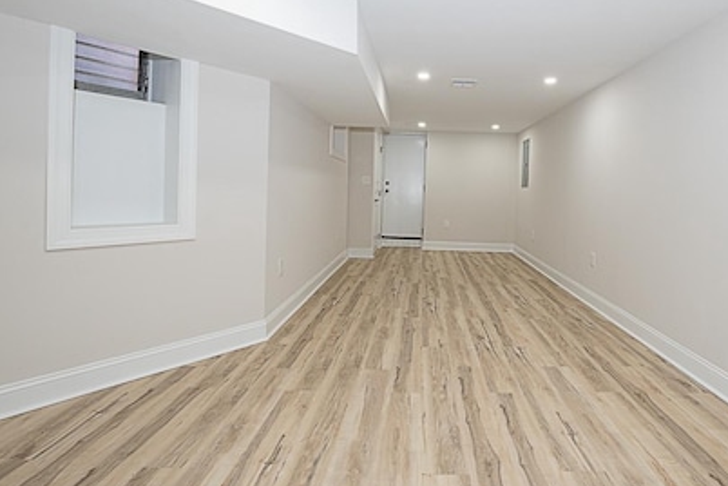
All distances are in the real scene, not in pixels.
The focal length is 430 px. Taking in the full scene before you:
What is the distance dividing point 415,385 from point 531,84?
318 cm

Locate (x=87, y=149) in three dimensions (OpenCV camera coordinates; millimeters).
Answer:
(-1512, -549, 2672)

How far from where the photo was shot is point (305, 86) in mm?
3305

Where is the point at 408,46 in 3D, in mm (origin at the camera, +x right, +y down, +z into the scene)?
(363, -1531, 3179)

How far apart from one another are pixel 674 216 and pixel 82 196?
146 inches

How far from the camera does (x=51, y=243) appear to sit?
247 cm

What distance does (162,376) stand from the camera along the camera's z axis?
2863mm

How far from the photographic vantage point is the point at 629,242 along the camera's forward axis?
334 centimetres

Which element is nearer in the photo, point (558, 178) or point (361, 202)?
point (558, 178)

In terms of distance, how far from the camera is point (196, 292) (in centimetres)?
306

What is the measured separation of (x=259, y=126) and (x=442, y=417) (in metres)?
2.28

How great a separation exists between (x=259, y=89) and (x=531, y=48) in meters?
2.05

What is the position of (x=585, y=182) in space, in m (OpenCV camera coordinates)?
(2.45, -0.67, 4.32)

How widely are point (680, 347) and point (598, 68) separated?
2361 millimetres

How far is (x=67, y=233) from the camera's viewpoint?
2.52m

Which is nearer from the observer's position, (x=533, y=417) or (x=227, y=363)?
(x=533, y=417)

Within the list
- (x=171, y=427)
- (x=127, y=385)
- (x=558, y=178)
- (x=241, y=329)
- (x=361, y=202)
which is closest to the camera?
(x=171, y=427)

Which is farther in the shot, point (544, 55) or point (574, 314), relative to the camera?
point (574, 314)

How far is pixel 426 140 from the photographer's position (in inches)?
318

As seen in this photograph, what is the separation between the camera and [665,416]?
82.1 inches

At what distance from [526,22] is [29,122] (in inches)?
109

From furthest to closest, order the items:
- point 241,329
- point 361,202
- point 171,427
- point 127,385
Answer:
1. point 361,202
2. point 241,329
3. point 127,385
4. point 171,427

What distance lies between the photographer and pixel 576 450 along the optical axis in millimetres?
1863
